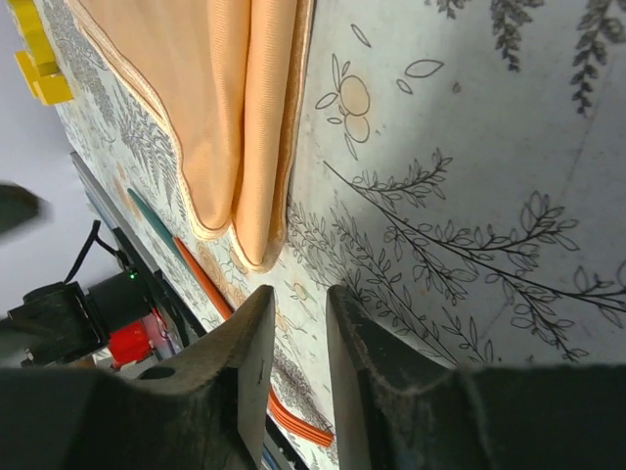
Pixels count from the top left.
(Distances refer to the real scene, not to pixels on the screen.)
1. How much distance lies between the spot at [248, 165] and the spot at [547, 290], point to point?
Best guess: 90 mm.
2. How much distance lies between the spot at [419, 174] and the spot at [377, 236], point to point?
Best guess: 27 mm.
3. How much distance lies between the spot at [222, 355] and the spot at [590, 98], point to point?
Best guess: 77 mm.
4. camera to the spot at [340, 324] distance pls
I'd say 104 mm.
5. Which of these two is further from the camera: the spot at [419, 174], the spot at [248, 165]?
the spot at [248, 165]
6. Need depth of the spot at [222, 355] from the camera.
Maybe 83 mm.
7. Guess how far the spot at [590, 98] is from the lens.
Its depth is about 64 mm.
